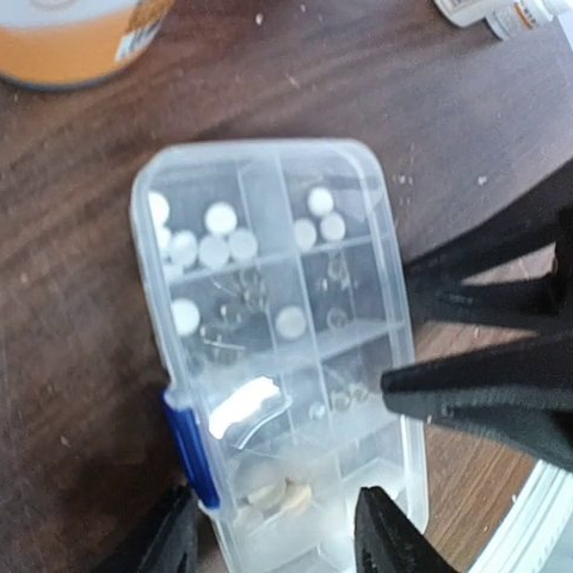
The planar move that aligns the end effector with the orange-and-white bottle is 4 cm left and 11 cm up.
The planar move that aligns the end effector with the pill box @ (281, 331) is 0 cm right and 4 cm up.
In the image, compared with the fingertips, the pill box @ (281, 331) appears higher.
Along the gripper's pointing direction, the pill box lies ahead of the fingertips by 3 cm.
